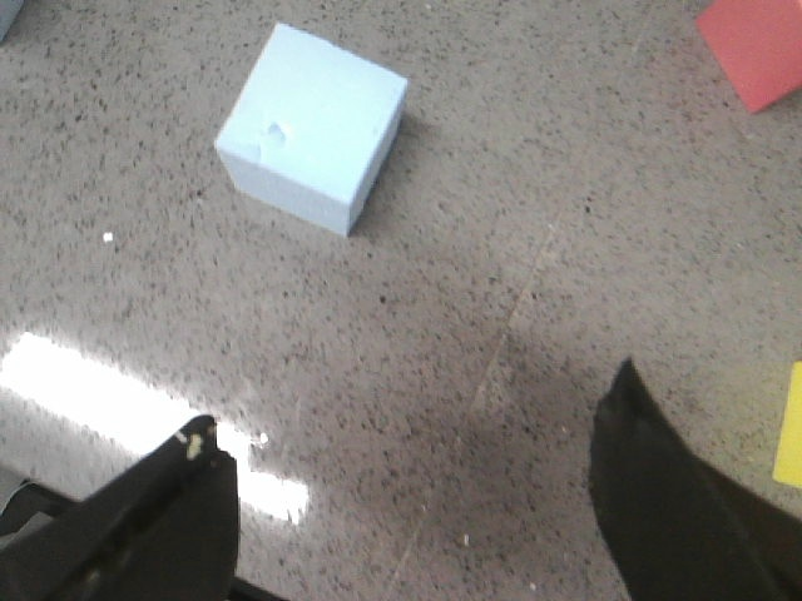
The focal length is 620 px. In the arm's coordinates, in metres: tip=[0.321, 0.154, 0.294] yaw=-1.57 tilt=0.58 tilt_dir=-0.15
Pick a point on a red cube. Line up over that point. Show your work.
Red cube: pixel (753, 36)
Going straight down, the gripper lands at: (375, 433)
Offset right in the image ~ 0.193 m
Offset up in the image ~ 0.192 m
Image right, in the arm's axes = (cos(yaw), sin(yaw)) = (cos(-1.57), sin(-1.57)) = (0.001, -1.000)
Image up, in the arm's axes = (-sin(yaw), cos(yaw)) = (1.000, 0.001)
Move = offset right * image right + offset up * image up = 0.193 * (0.001, -1.000) + 0.192 * (1.000, 0.001) = (0.192, -0.193) m
Target = tip + move = (0.321, 0.154) + (0.192, -0.193) = (0.513, -0.039) m
Distance to move = sqrt(0.192**2 + (-0.193)**2) = 0.272 m
Lined up already (within 0.02 m)? 0.272 >= 0.02, so no
